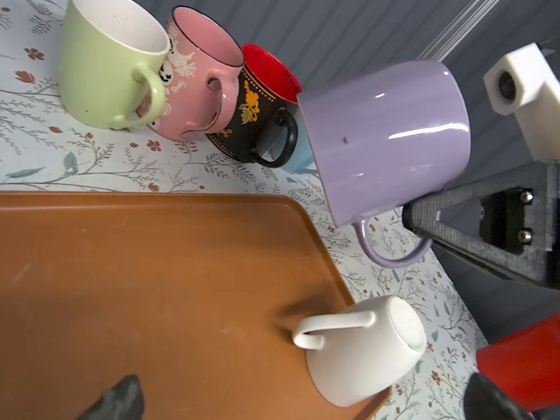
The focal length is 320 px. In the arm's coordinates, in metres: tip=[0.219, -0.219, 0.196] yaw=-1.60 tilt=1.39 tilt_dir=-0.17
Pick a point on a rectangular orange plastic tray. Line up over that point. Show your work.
Rectangular orange plastic tray: pixel (44, 295)
Going straight down, the gripper lands: below the picture
Offset right in the picture ~ -0.088 m
Offset up in the picture ~ 0.097 m
Picture right, in the arm's axes = (cos(yaw), sin(yaw)) = (cos(-1.60), sin(-1.60)) = (-0.029, -1.000)
Picture up, in the arm's axes = (-sin(yaw), cos(yaw)) = (1.000, -0.029)
Move = offset right * picture right + offset up * picture up = -0.088 * (-0.029, -1.000) + 0.097 * (1.000, -0.029) = (0.100, 0.085) m
New position = tip + move = (0.219, -0.219) + (0.100, 0.085) = (0.319, -0.134) m
Length of the move = sqrt(0.100**2 + 0.085**2) = 0.131 m
Lined up before moving (within 0.02 m)? 0.131 >= 0.02, so no
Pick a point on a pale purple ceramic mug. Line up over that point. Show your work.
Pale purple ceramic mug: pixel (387, 122)
Going straight down, the gripper lands: below the picture
Offset right in the picture ~ 0.026 m
Offset up in the picture ~ 0.125 m
Picture right, in the arm's axes = (cos(yaw), sin(yaw)) = (cos(-1.60), sin(-1.60)) = (-0.029, -1.000)
Picture up, in the arm's axes = (-sin(yaw), cos(yaw)) = (1.000, -0.029)
Move = offset right * picture right + offset up * picture up = 0.026 * (-0.029, -1.000) + 0.125 * (1.000, -0.029) = (0.124, -0.030) m
New position = tip + move = (0.219, -0.219) + (0.124, -0.030) = (0.343, -0.249) m
Length of the move = sqrt(0.124**2 + (-0.030)**2) = 0.128 m
Lined up before moving (within 0.02 m)? 0.128 >= 0.02, so no
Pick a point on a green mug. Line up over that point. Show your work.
Green mug: pixel (115, 40)
Going straight down, the gripper lands: below the picture
Offset right in the picture ~ -0.138 m
Offset up in the picture ~ 0.251 m
Picture right, in the arm's axes = (cos(yaw), sin(yaw)) = (cos(-1.60), sin(-1.60)) = (-0.029, -1.000)
Picture up, in the arm's axes = (-sin(yaw), cos(yaw)) = (1.000, -0.029)
Move = offset right * picture right + offset up * picture up = -0.138 * (-0.029, -1.000) + 0.251 * (1.000, -0.029) = (0.255, 0.131) m
New position = tip + move = (0.219, -0.219) + (0.255, 0.131) = (0.474, -0.088) m
Length of the move = sqrt(0.255**2 + 0.131**2) = 0.287 m
Lined up before moving (within 0.02 m)? 0.287 >= 0.02, so no
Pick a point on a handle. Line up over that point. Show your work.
Handle: pixel (362, 319)
Going straight down, the gripper lands: below the picture
Offset right in the picture ~ 0.140 m
Offset up in the picture ~ 0.125 m
Picture right, in the arm's axes = (cos(yaw), sin(yaw)) = (cos(-1.60), sin(-1.60)) = (-0.029, -1.000)
Picture up, in the arm's axes = (-sin(yaw), cos(yaw)) = (1.000, -0.029)
Move = offset right * picture right + offset up * picture up = 0.140 * (-0.029, -1.000) + 0.125 * (1.000, -0.029) = (0.121, -0.144) m
New position = tip + move = (0.219, -0.219) + (0.121, -0.144) = (0.340, -0.363) m
Length of the move = sqrt(0.121**2 + (-0.144)**2) = 0.188 m
Lined up before moving (within 0.02 m)? 0.188 >= 0.02, so no
